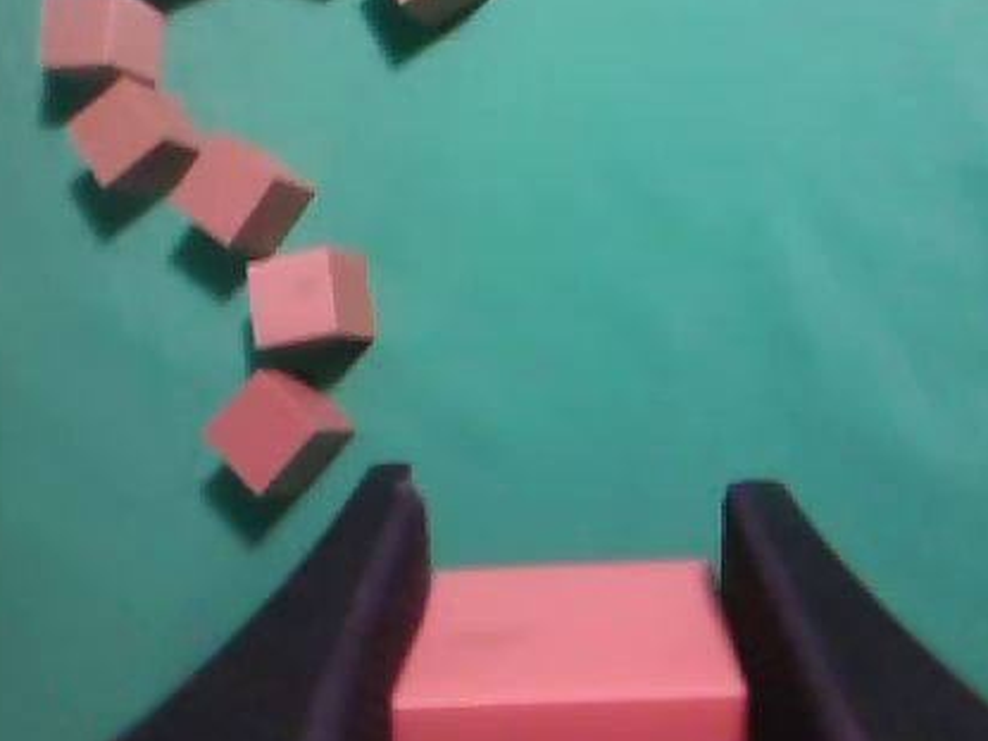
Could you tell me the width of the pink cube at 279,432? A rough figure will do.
4 centimetres
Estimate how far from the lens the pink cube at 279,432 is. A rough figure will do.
38 centimetres
